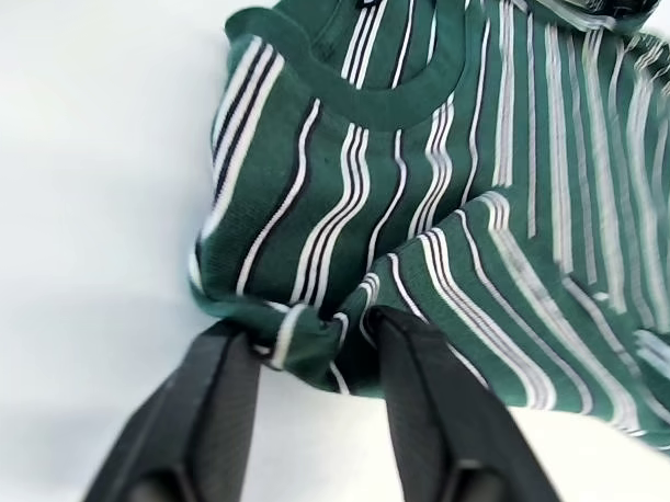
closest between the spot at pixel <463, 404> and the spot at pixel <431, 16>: spot at pixel <463, 404>
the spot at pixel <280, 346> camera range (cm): 8.1
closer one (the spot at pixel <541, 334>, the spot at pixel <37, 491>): spot at pixel <37, 491>
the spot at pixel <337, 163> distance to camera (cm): 11.9
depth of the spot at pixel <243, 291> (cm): 9.5
